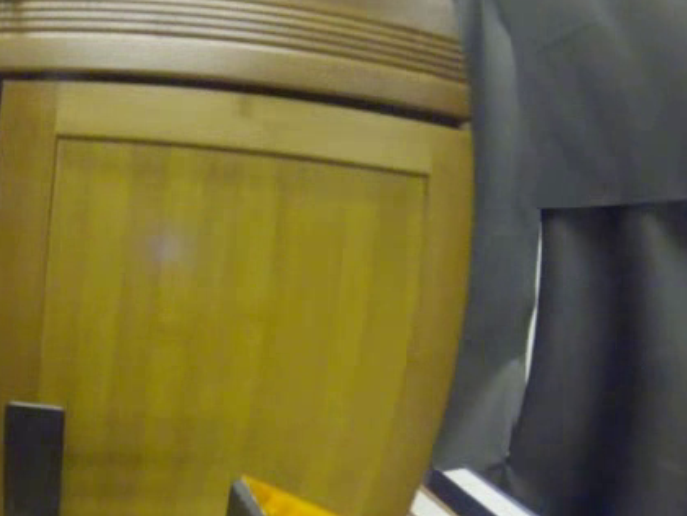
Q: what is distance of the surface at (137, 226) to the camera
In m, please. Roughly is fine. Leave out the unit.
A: 0.24
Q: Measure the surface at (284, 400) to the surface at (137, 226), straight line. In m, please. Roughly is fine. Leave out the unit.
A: 0.13
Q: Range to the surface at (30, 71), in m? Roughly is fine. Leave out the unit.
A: 0.22
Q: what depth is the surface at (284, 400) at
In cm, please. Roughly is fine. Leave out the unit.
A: 28
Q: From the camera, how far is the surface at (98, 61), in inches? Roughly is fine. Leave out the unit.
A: 9
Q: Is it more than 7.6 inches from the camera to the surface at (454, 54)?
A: Yes.
